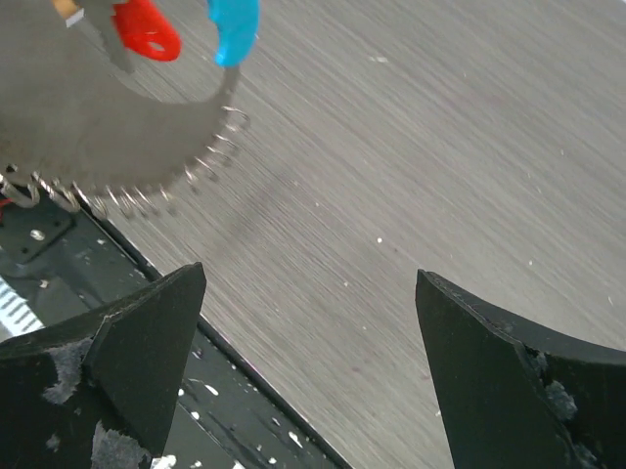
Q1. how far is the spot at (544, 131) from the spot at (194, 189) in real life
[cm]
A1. 43.2 cm

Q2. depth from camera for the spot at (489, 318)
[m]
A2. 0.095 m

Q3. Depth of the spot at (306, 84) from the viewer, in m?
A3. 0.473 m

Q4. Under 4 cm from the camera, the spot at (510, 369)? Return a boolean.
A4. false

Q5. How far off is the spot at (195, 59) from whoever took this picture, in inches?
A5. 18.7 in

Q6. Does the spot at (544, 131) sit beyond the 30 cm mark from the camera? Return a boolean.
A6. true

